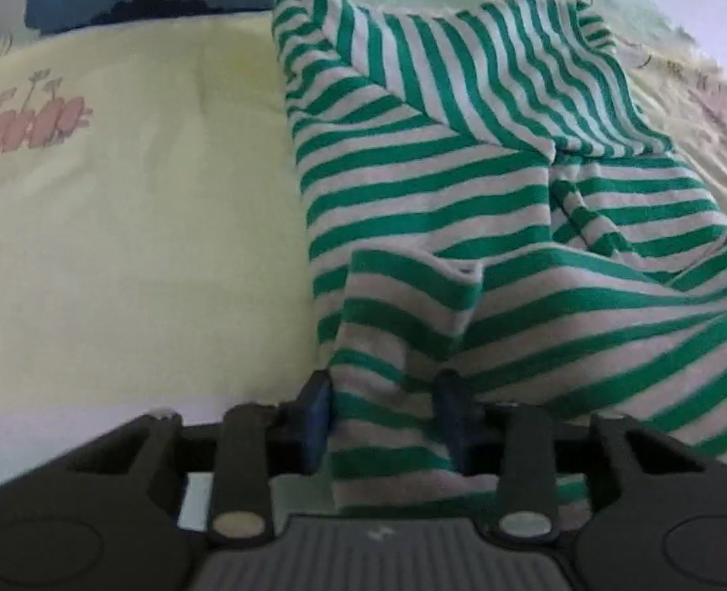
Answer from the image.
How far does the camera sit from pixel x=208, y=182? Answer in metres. Around 0.229 metres.
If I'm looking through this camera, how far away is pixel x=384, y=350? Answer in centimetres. I'd estimate 15.7 centimetres.
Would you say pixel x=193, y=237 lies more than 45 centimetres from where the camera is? No.
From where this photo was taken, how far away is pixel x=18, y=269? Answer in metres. Roughly 0.189 metres.
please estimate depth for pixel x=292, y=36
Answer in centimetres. Close to 25.7 centimetres.
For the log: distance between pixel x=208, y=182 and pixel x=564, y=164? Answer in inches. The distance is about 7.0 inches.
